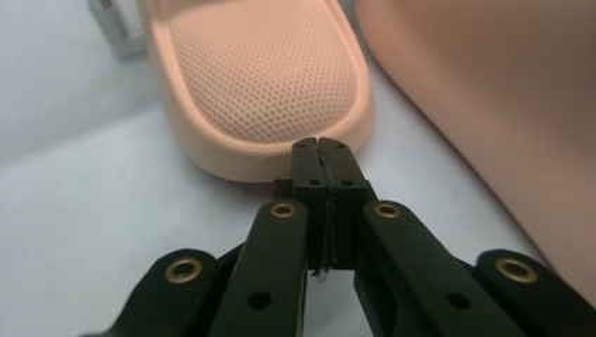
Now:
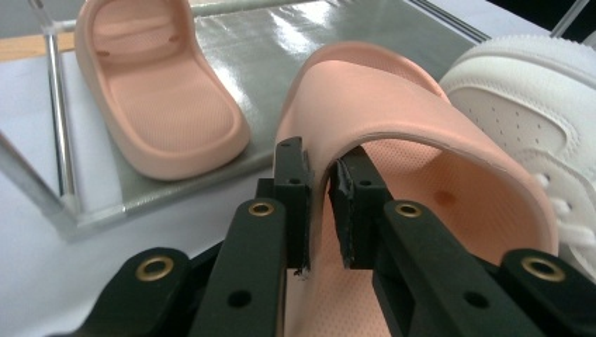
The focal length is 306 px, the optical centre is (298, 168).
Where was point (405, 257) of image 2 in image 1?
on the gripper
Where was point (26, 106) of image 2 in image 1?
out of view
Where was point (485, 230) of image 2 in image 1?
out of view
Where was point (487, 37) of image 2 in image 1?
out of view
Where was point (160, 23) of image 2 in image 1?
out of view
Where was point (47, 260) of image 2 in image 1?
[102, 78]
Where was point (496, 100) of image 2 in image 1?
out of view
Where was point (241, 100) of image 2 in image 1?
out of view
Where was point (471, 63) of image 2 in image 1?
out of view
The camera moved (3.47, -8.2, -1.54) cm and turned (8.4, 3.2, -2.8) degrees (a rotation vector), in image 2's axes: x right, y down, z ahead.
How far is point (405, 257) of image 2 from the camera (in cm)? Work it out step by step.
Match in image 1: it moves with the camera, so can't triangulate
Depth by eye ≈ 6.1 cm
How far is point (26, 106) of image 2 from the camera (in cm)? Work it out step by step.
Match in image 1: out of view, so can't triangulate
Depth by eye ≈ 24.8 cm
